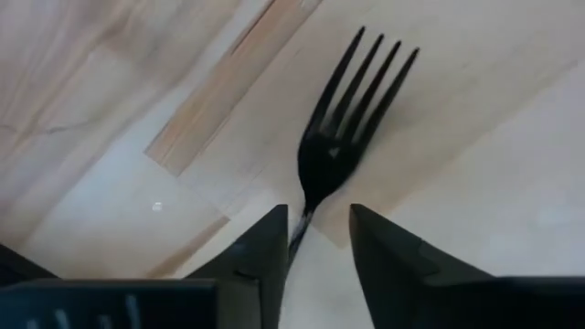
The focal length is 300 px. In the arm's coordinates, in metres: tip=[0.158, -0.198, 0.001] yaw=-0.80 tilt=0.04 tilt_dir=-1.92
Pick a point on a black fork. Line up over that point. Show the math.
Black fork: at (345, 119)
Where the gripper would land: (318, 200)
Offset right in the picture ≈ 0.009 m
Offset up in the picture ≈ 0.034 m
Picture right, in the arm's axes = (cos(yaw), sin(yaw)) = (cos(-0.80), sin(-0.80)) = (0.697, -0.717)
Picture up, in the arm's axes = (-sin(yaw), cos(yaw)) = (0.717, 0.697)
Move = offset right · picture right + offset up · picture up = 0.009 · (0.697, -0.717) + 0.034 · (0.717, 0.697) = (0.031, 0.017) m
Goal = tip + move = (0.158, -0.198) + (0.031, 0.017) = (0.189, -0.181) m
Distance to move = √(0.031² + 0.017²) = 0.035 m
Lined up before the move (within 0.02 m)? 0.035 ≥ 0.02, so no
